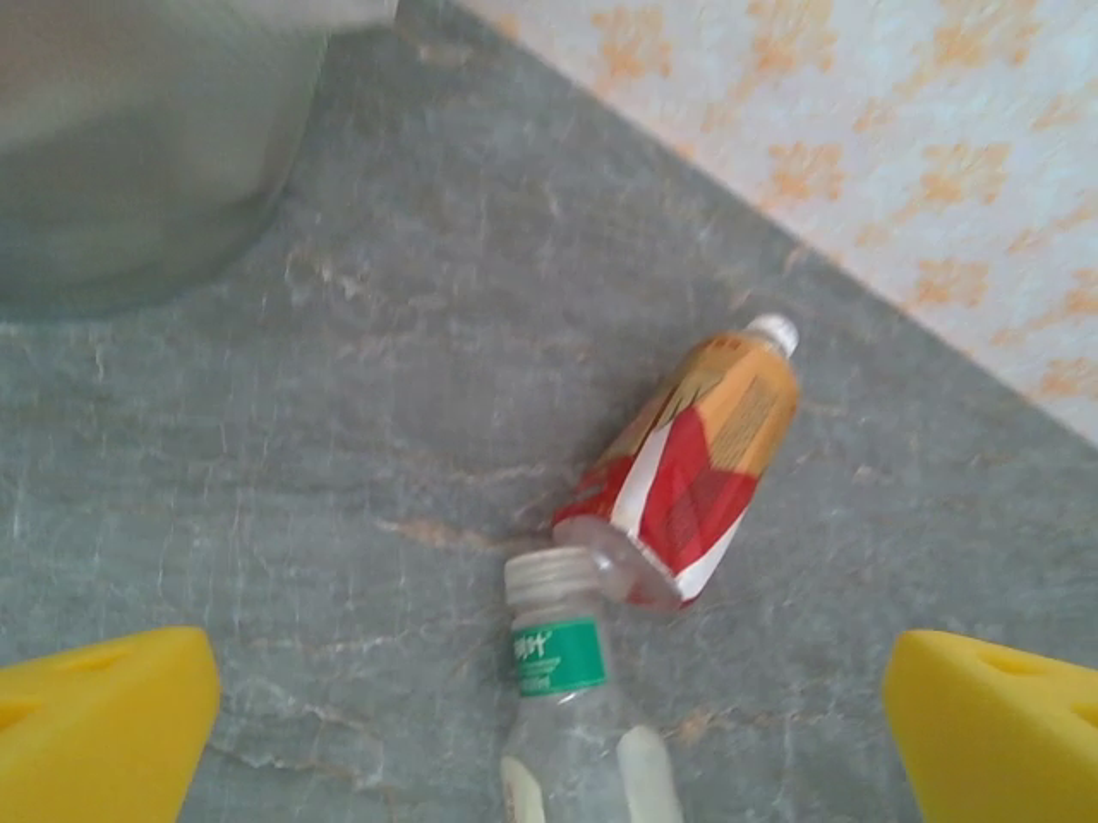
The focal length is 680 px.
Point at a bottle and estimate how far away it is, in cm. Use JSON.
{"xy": [657, 510], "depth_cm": 28.5}
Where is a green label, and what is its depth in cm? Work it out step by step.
Location: (558, 655)
Edge pixels: (517, 664), (600, 651)
Apparent size = sqrt((600 - 517)**2 + (664 - 651)**2) = 84 px
Physical size ~ 3.5 cm
Distance = focal length * physical size / apparent size = 680 * 3.5 / 84 = 28.3 cm
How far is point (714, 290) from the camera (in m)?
0.434
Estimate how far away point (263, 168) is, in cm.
25.8
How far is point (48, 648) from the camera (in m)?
0.237
